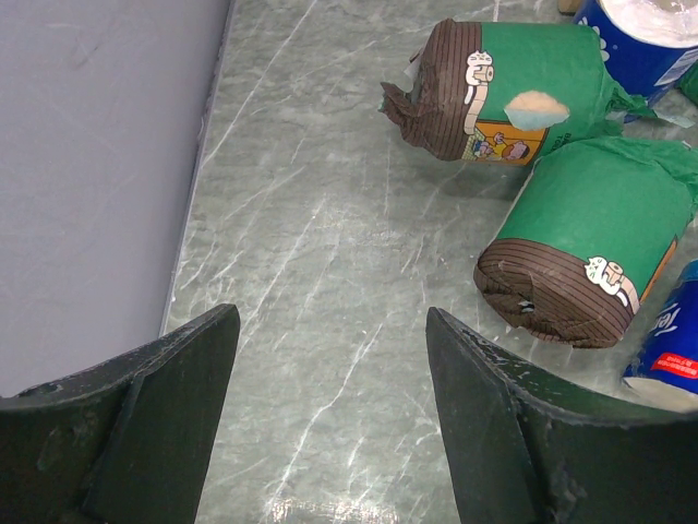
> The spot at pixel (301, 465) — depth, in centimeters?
The depth is 36.2 cm.
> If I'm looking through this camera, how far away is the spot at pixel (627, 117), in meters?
About 0.394 m.
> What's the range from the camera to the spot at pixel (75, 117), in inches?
Estimated at 11.8 in.
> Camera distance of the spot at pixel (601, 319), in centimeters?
Roughly 27.7 cm from the viewpoint.
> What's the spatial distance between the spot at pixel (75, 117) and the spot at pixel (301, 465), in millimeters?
322 mm or so.
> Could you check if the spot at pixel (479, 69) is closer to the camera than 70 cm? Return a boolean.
True
